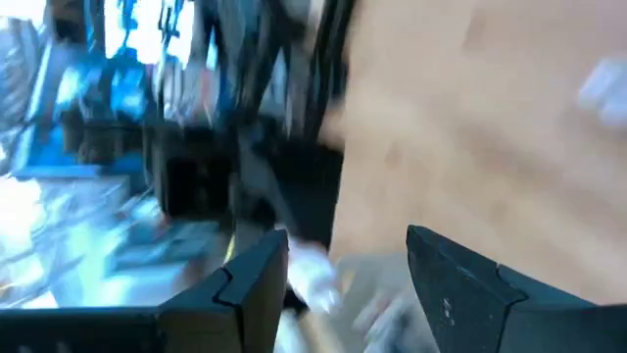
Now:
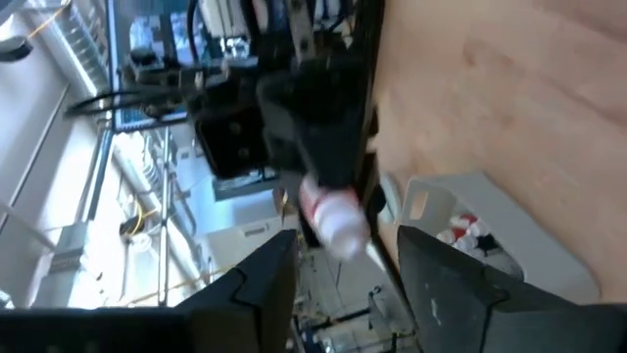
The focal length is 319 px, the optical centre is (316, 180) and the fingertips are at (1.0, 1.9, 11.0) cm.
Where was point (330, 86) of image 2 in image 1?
[312, 161]
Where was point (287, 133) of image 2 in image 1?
[262, 184]
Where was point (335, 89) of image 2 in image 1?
[315, 164]
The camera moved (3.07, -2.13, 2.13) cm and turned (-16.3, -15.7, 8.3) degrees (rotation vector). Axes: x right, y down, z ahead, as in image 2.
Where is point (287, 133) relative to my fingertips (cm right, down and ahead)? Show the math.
In image 1: (262, 184)
Lens distortion: small
With the camera's turn undone = (262, 184) rotated by (16.3, 15.7, -8.3) degrees = (344, 93)
Disparity in x = 344 − 287 = 57 px
Pixels from centre = 344 − 316 = 28 px
Depth = (focal length × move right − pixels from centre × move ahead) ÷ disparity = (319 × 3.07 − 28 × 2.13) ÷ 57 = (979.33 − 59.64) ÷ 57 = 919.69 ÷ 57 = 16.1 cm
Right of the camera = (x − centre x) × depth ÷ focal length = (287 − 316) × 16.1 ÷ 319 = -1.5 cm
Down from the camera = (y − centre y) × depth ÷ focal length = (133 − 180) × 16.1 ÷ 319 = -2.4 cm
From the fingertips = (right, down, depth) − fingertips = (-1.5, -2.4, 16.1) − (1.0, 1.9, 11.0) = (-2.5, -4.3, 5.1) cm
If I closed now, would that point be between the fingertips? no
